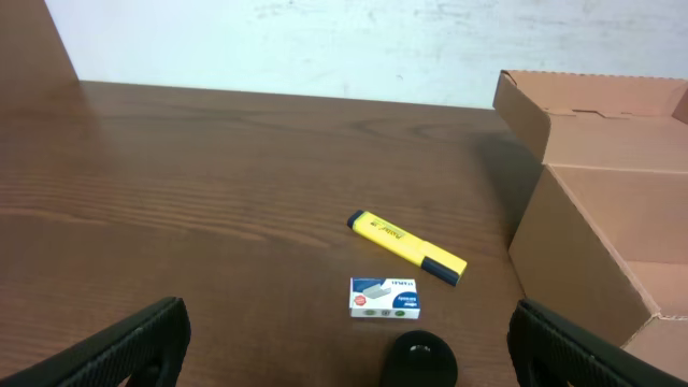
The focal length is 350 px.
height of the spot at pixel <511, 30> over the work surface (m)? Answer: 0.125 m.
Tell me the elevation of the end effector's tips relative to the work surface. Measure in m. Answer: 0.157 m.
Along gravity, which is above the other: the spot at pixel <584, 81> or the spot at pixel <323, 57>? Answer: The spot at pixel <584, 81>.
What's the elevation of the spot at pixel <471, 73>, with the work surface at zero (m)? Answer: 0.057 m.
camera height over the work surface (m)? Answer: 0.242 m.
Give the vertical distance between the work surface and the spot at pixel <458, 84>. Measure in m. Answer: 0.038 m.
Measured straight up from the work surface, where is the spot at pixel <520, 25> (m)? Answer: 0.133 m.
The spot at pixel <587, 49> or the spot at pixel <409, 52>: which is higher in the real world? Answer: The spot at pixel <587, 49>.
